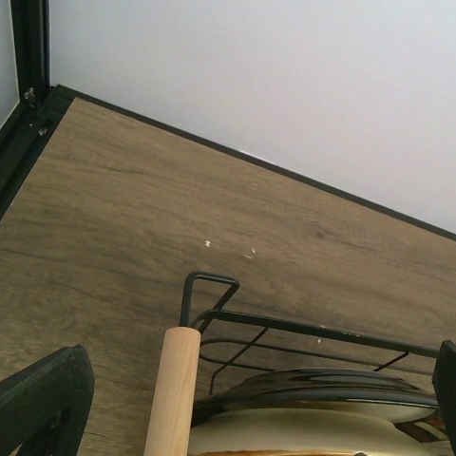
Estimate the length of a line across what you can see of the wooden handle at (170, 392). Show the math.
Physical span: about 1.8 cm
Endpoints: (155, 390), (193, 395)
Span in pixels = sqrt((193 - 155)^2 + (395 - 390)^2) = 38 px
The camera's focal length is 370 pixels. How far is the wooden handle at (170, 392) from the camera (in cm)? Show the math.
Distance from the camera = focal length * physical span / span in pixels = 370 * 1.8 / 38 = 17.5 cm
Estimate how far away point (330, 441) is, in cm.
18.9
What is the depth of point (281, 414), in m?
0.205
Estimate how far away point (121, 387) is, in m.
0.339
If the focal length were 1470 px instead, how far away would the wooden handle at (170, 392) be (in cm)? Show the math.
Distance from the camera = focal length * physical span / span in pixels = 1470 * 1.8 / 38 = 69.6 cm
